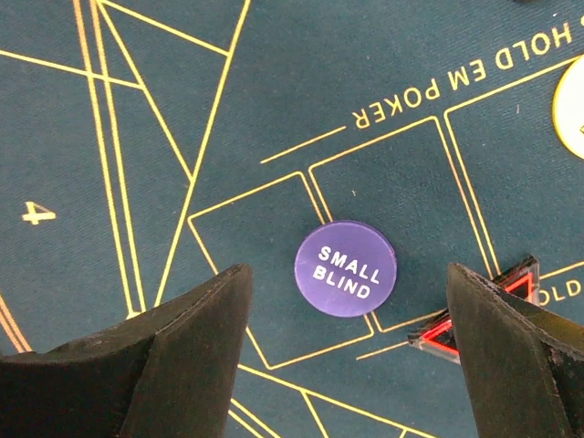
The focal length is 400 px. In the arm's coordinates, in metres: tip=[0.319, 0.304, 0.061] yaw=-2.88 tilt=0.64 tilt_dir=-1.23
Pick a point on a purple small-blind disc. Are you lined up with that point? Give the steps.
Purple small-blind disc: pixel (345, 255)
Going straight down, the gripper lands at: (351, 267)
Offset right in the picture: about -0.003 m
Offset up in the picture: about 0.005 m
Picture right, in the arm's axes = (cos(yaw), sin(yaw)) = (cos(-2.88), sin(-2.88)) = (-0.966, -0.259)
Picture up, in the arm's axes = (-sin(yaw), cos(yaw)) = (0.259, -0.966)
Move = offset right * picture right + offset up * picture up = -0.003 * (-0.966, -0.259) + 0.005 * (0.259, -0.966) = (0.004, -0.004) m
Target = tip + move = (0.319, 0.304) + (0.004, -0.004) = (0.323, 0.300) m
Length of the move = sqrt(0.004^2 + (-0.004)^2) = 0.006 m
Lined up (within 0.02 m)? 0.006 < 0.02, so yes
